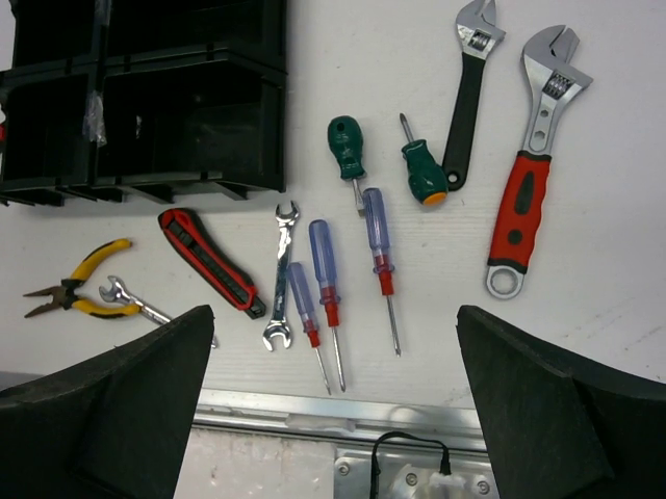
How far forward must the end effector still travel before its fingertips come level with the red-handled adjustable wrench at pixel column 556, row 82?
1. 6.1 cm
2. 26.9 cm
3. 16.4 cm
4. 10.0 cm
2
The green-handled screwdriver at pixel column 429, row 184: how far in front of the fingers, along the direction the hand points?
1. 20.3 cm
2. 9.5 cm
3. 43.2 cm
1
Would you say the red-handled adjustable wrench at pixel column 556, row 82 is left or right of the gripper?
1. left
2. right
2
Right or left: which way to slide the gripper toward the green-handled screwdriver at pixel column 429, row 184?
1. left
2. right
2
